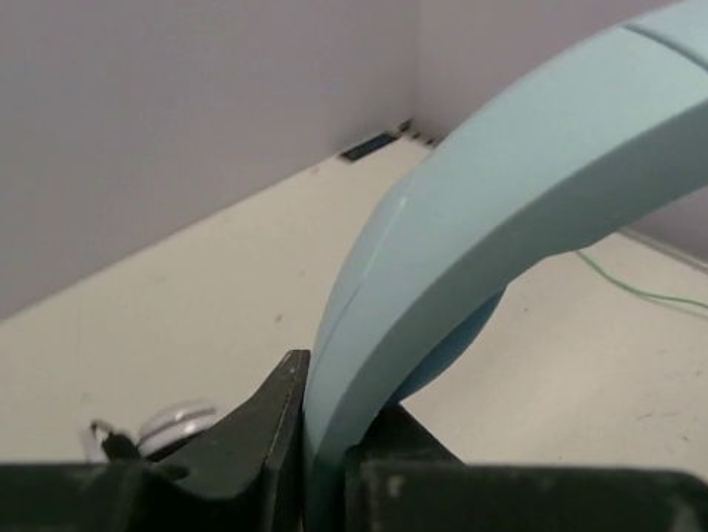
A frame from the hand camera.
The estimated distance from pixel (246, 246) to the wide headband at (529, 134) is 68 centimeters.
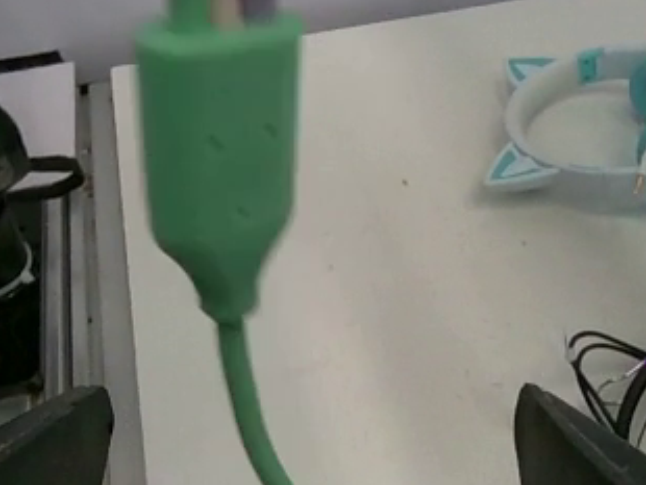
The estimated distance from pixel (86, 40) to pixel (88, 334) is 36 centimeters.
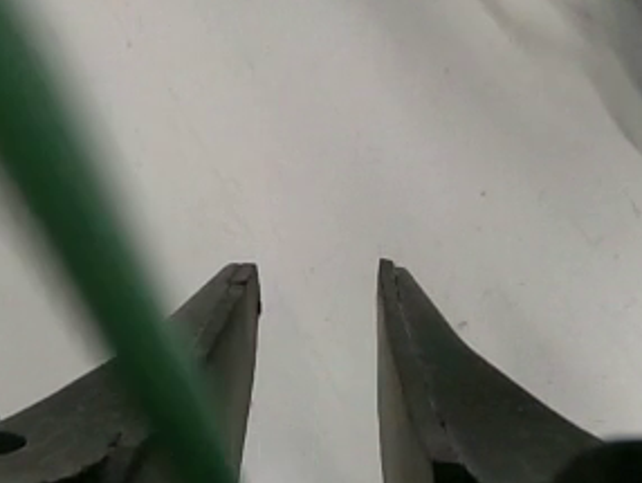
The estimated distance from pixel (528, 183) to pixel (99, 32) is 16 centimeters.
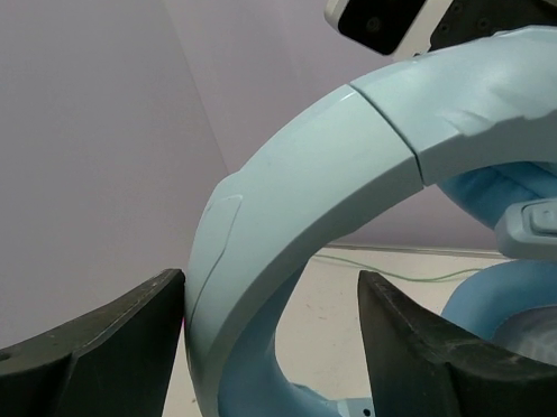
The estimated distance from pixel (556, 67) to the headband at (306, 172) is 6 centimeters.
